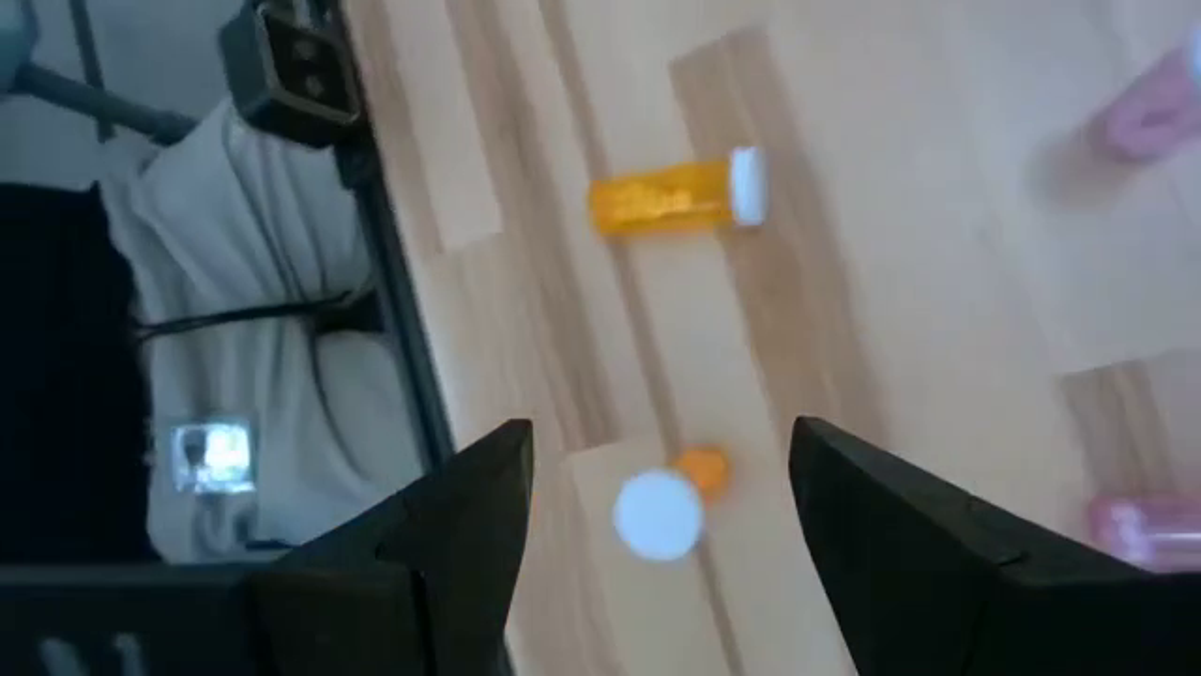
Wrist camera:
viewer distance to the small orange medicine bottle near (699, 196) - 218 millimeters.
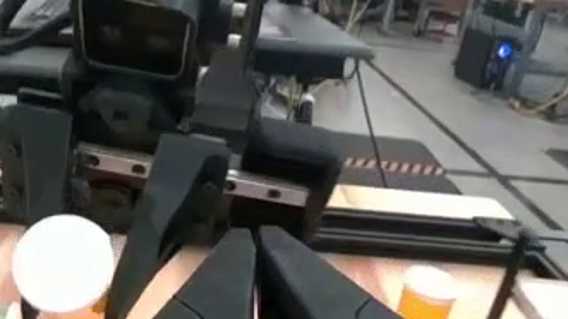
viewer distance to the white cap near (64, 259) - 144 millimeters.
